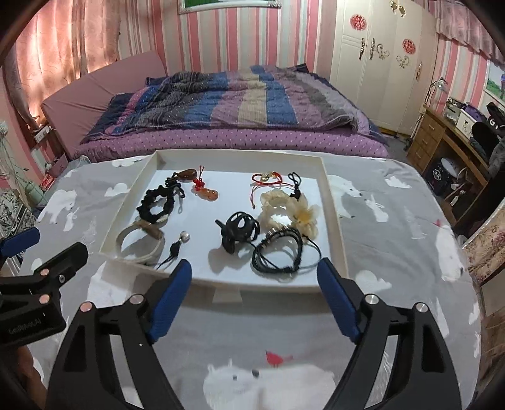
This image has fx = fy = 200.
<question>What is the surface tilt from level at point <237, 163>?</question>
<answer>54°.</answer>
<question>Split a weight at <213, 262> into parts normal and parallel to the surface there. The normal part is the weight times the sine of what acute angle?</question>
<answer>90°.</answer>
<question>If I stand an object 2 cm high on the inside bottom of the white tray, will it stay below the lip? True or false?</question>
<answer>True.</answer>
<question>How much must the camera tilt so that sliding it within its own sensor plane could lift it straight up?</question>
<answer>50°.</answer>
